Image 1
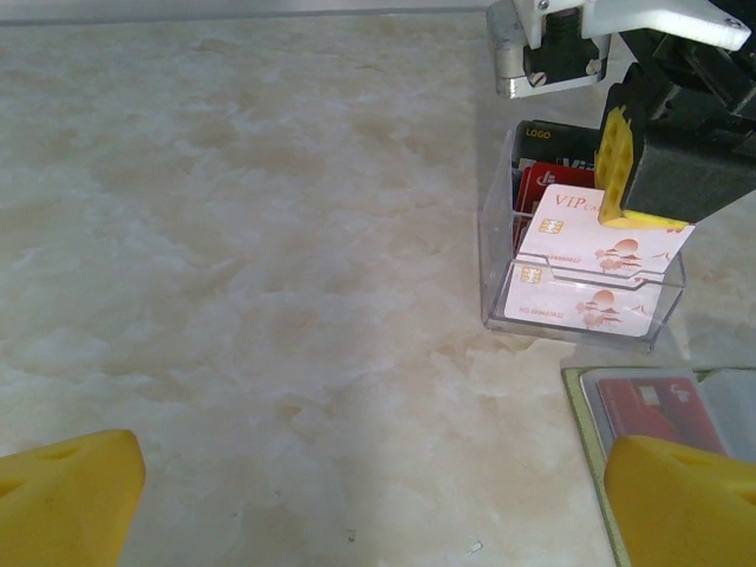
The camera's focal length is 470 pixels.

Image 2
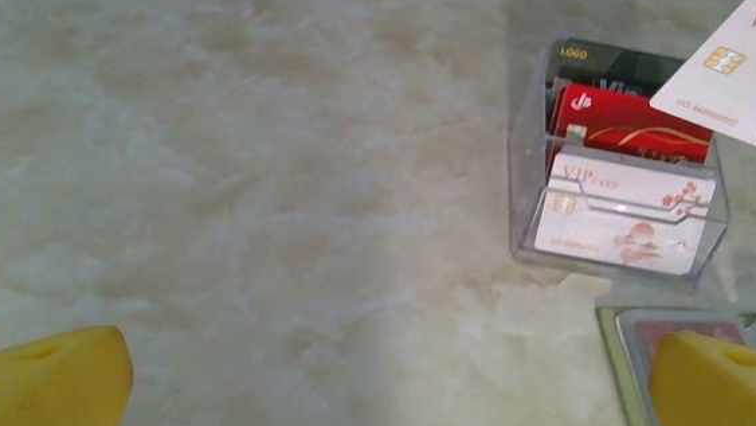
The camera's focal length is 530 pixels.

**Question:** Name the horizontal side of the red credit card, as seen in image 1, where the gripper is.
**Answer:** Left.

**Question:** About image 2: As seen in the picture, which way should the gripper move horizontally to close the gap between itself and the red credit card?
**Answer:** Right.

